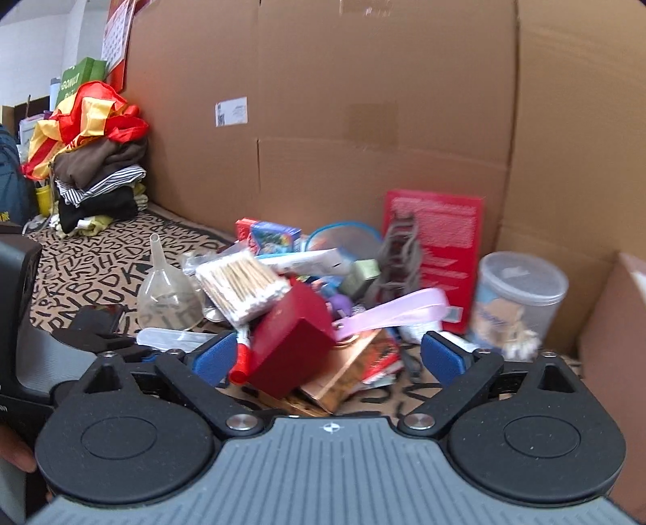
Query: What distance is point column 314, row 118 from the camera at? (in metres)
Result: roughly 0.354 m
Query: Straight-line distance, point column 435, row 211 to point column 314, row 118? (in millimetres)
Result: roughly 195 mm
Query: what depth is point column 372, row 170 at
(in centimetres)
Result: roughly 34.4 cm
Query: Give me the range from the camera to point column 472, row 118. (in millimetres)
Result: roughly 263 mm
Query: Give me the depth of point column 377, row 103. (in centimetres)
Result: roughly 30.7 cm
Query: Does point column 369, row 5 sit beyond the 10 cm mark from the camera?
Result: yes
